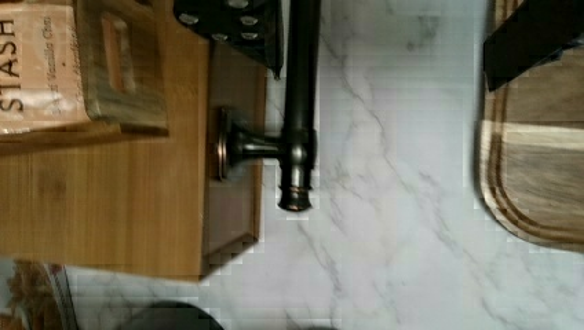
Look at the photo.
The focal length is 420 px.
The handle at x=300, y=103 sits 28.3 centimetres from the camera.
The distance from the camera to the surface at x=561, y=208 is 31.9 centimetres.
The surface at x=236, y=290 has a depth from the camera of 38.6 centimetres.
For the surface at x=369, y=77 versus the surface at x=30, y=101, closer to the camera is the surface at x=30, y=101.
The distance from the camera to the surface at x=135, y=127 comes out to 22.4 centimetres.
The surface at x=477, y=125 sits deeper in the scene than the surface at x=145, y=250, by 7.7 centimetres.
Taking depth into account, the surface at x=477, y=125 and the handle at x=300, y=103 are 15.2 centimetres apart.
